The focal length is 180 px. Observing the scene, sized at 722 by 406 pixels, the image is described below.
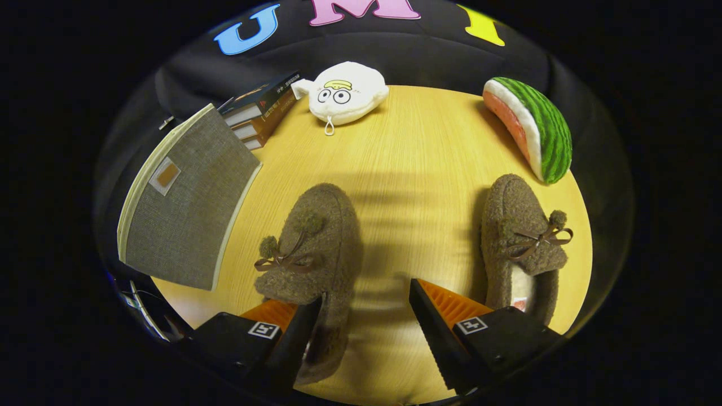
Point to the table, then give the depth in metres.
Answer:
(417,146), 0.270 metres

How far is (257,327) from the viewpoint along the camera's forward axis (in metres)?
0.061

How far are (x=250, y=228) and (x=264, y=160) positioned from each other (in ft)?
0.544

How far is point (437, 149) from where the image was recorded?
262mm

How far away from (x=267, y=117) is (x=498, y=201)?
442 millimetres

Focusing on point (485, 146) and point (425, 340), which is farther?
point (485, 146)

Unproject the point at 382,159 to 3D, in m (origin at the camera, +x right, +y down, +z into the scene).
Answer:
(0.023, -0.086, 0.265)

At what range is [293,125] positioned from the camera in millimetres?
365

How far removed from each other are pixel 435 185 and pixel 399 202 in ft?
0.186

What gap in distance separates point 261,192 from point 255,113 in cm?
17.3

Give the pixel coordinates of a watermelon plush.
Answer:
[530, 127]

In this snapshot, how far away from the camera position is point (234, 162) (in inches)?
9.20

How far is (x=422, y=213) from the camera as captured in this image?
213 mm

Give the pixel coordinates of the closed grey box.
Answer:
(186,203)

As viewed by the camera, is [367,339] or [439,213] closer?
[367,339]

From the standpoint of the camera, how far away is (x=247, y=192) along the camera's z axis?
28.0 cm

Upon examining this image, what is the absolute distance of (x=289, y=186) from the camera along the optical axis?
0.268 m

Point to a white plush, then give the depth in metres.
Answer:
[347,93], 0.254 metres

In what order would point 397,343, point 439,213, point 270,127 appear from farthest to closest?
point 270,127
point 439,213
point 397,343

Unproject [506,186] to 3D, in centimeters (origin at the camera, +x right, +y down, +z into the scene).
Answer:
(15.0, -2.9, 15.4)

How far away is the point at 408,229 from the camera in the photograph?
0.678 ft
